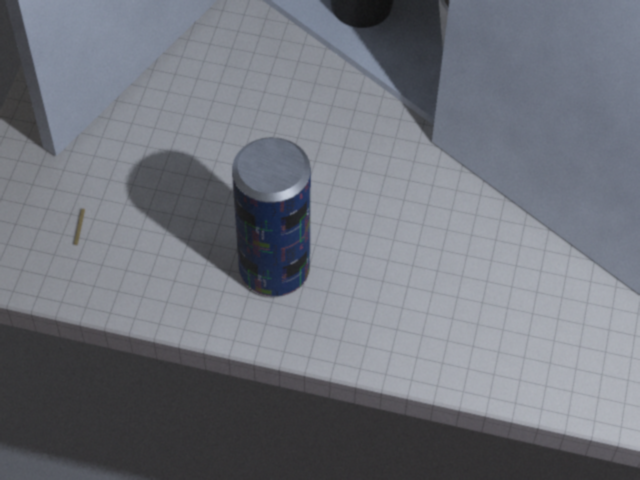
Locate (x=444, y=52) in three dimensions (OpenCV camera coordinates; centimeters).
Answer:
(9.0, -13.6, 105.6)

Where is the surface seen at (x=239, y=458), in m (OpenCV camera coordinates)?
(-0.093, 0.252, 1.678)

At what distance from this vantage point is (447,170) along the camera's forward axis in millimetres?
1138

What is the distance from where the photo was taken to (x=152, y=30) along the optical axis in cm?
116.1

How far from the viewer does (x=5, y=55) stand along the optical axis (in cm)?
199.3

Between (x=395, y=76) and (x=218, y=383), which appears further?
(x=218, y=383)

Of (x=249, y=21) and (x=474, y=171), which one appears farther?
(x=249, y=21)

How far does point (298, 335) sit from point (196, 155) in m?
0.180

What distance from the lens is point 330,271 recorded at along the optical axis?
1.088m

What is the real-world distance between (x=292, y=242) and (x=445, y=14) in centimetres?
23.0

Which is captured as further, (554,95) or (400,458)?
(400,458)

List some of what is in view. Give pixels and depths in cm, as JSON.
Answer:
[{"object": "can", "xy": [272, 215], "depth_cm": 97.9}]

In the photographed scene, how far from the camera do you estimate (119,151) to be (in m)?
1.145

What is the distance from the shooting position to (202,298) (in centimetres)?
107.5

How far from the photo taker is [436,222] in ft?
3.649

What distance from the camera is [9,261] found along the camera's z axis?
109.0cm

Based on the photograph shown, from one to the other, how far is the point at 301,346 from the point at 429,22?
0.318 metres

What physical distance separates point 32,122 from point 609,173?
0.458 meters
